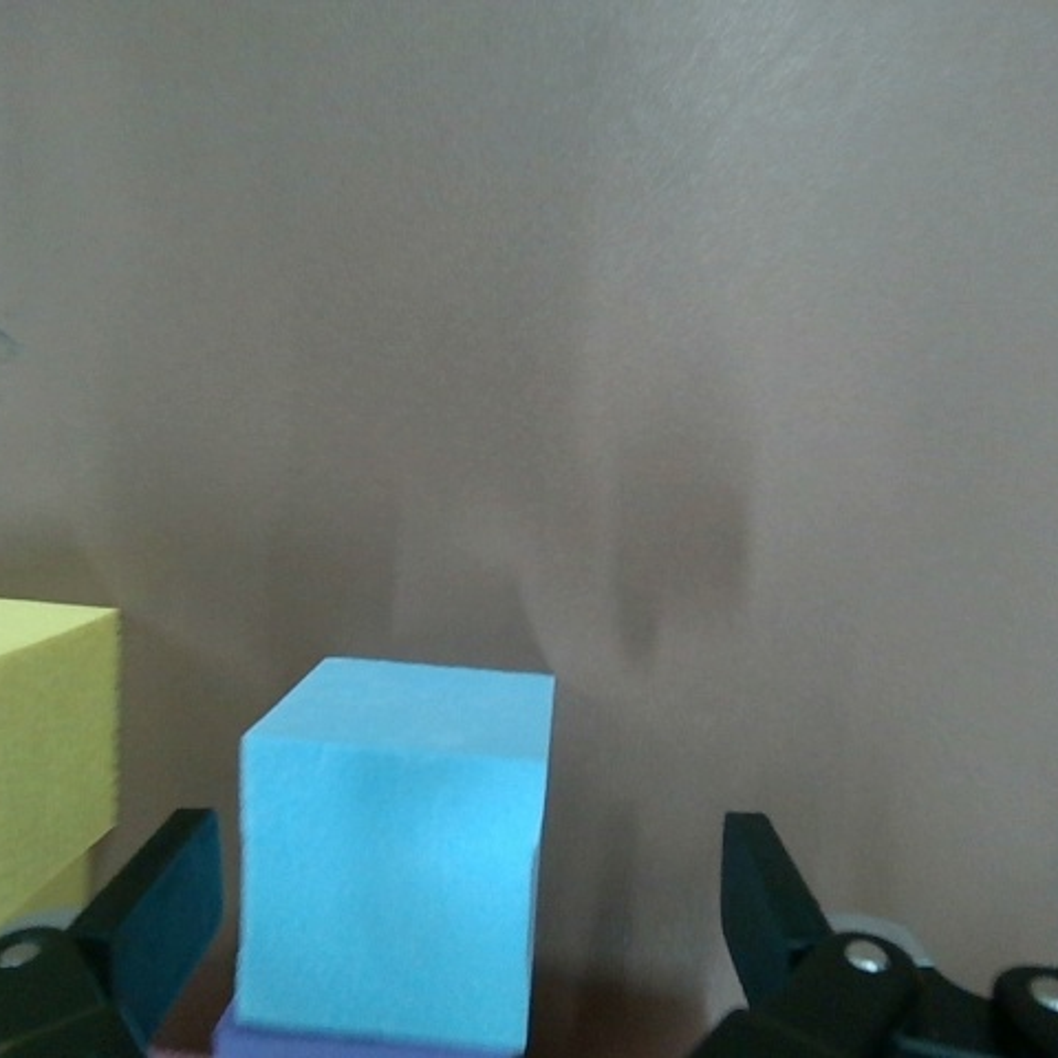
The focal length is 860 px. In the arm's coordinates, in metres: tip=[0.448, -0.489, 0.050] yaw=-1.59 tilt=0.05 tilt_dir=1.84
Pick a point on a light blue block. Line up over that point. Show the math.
Light blue block: pixel (391, 847)
Spot straight below the gripper: (471, 861)
Gap right in the picture ≈ -0.014 m
Gap up in the picture ≈ 0.007 m
Picture right, in the arm's axes = (cos(yaw), sin(yaw)) = (cos(-1.59), sin(-1.59)) = (-0.019, -1.000)
Picture up, in the arm's axes = (-sin(yaw), cos(yaw)) = (1.000, -0.019)
Move = gap right * picture right + gap up * picture up = -0.014 * (-0.019, -1.000) + 0.007 * (1.000, -0.019) = (0.007, 0.014) m
New position = tip + move = (0.448, -0.489) + (0.007, 0.014) = (0.455, -0.475) m
Distance to move = sqrt(0.007^2 + 0.014^2) = 0.016 m
Lined up before the move (within 0.02 m)? 0.016 < 0.02, so yes
